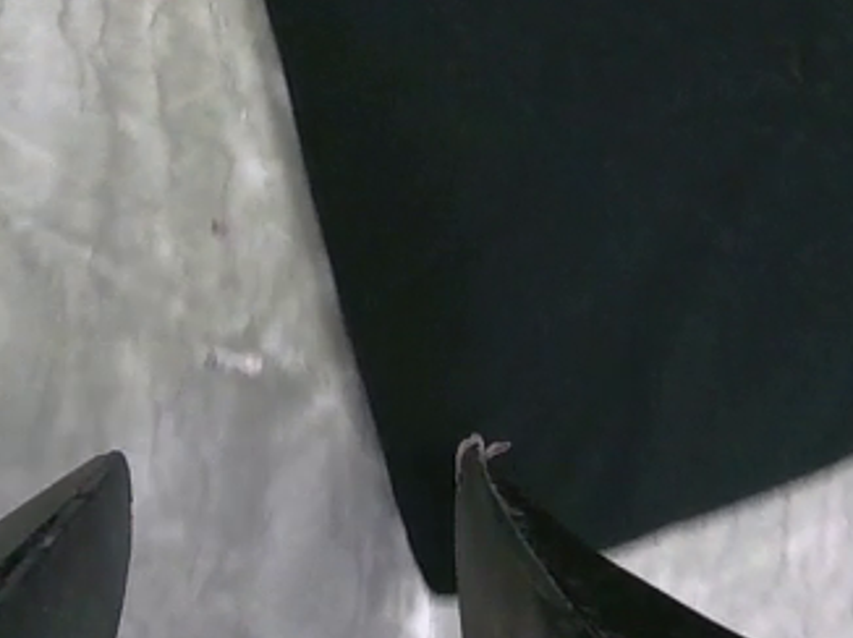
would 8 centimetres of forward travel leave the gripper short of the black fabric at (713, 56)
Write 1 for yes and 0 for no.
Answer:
0
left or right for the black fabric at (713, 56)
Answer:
Right.
